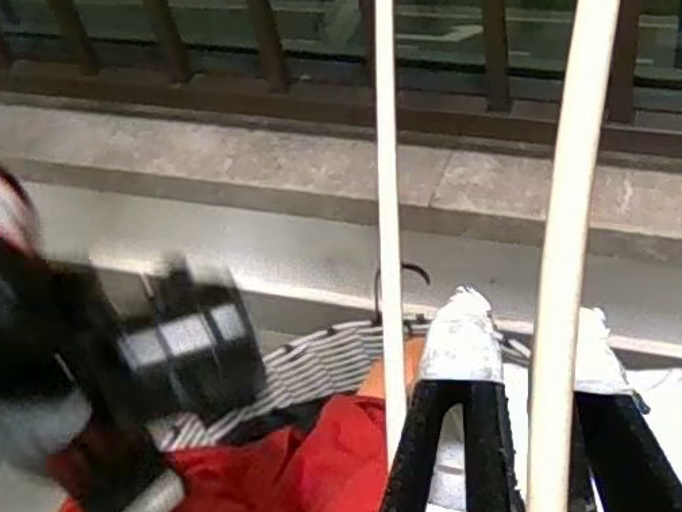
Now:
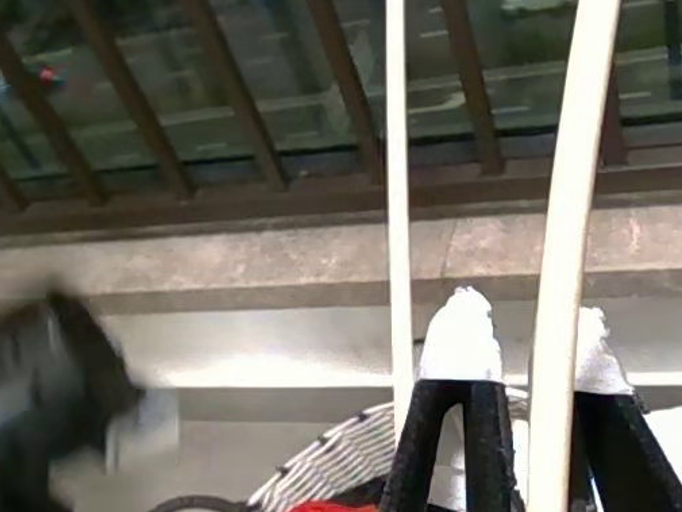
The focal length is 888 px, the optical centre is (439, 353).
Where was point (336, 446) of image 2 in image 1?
[301, 356]
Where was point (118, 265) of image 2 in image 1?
[100, 139]
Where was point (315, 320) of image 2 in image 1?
[295, 228]
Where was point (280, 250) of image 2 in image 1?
[269, 152]
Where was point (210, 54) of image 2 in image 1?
out of view
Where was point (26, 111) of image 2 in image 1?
out of view
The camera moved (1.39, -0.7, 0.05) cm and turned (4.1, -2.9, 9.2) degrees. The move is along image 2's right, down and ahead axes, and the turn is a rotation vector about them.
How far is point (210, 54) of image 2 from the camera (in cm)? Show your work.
Same point in image 1: out of view, so can't triangulate
Estimated depth ≈ 90.0 cm
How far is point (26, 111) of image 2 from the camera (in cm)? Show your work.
Same point in image 1: out of view, so can't triangulate
Estimated depth ≈ 103.5 cm
